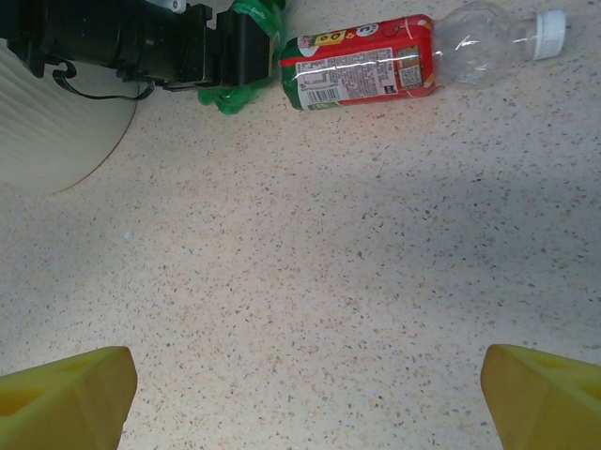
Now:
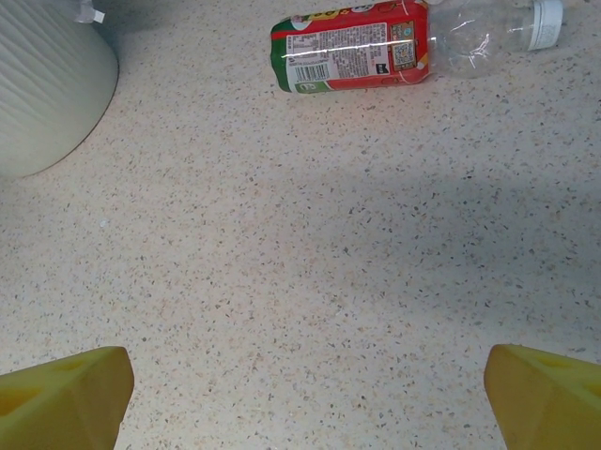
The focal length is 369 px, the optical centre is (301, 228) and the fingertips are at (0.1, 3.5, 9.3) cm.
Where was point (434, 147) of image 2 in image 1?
[443, 151]
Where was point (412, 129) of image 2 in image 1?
[421, 135]
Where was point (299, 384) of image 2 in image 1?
[317, 385]
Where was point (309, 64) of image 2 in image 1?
[320, 88]
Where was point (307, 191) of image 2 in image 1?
[321, 199]
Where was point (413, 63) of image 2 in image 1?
[420, 83]
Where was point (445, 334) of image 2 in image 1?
[459, 333]
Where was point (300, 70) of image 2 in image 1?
[312, 94]
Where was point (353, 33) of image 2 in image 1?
[360, 58]
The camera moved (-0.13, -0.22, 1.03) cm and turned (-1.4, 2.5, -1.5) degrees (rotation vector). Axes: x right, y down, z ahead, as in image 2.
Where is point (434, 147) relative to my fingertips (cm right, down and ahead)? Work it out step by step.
Same point in image 1: (443, 151)
Lens distortion: small
With the camera's turn undone = (443, 151) rotated by (1.4, -2.5, 1.5) degrees = (428, 146)
Shift in x = 428 - 434 = -6 px, too small to triangulate
Depth by eye: about 28.0 cm
Right of the camera = (x - centre x) * depth / focal length = (434 - 301) * 28.0 / 369 = 10.1 cm
Down from the camera = (y - centre y) * depth / focal length = (147 - 228) * 28.0 / 369 = -6.1 cm
Offset = (right, down, depth) - fingertips = (10.1, -6.1, 28.0) - (0.1, 3.5, 9.3) = (10.0, -9.6, 18.7) cm
Is that point where the fingertips would close? no
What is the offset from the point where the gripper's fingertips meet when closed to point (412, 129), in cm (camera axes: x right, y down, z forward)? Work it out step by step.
Same point in image 1: (421, 135)
Lens distortion: small
With the camera's turn undone = (421, 135) rotated by (1.4, -2.5, 1.5) degrees = (407, 130)
Shift in x = 407 - 412 = -5 px, too small to triangulate
Depth by eye: about 29.1 cm
Right of the camera = (x - centre x) * depth / focal length = (412 - 301) * 29.1 / 369 = 8.8 cm
Down from the camera = (y - centre y) * depth / focal length = (129 - 228) * 29.1 / 369 = -7.8 cm
Offset = (right, down, depth) - fingertips = (8.8, -7.8, 29.1) - (0.1, 3.5, 9.3) = (8.7, -11.3, 19.8) cm
Is that point where the fingertips would close? no
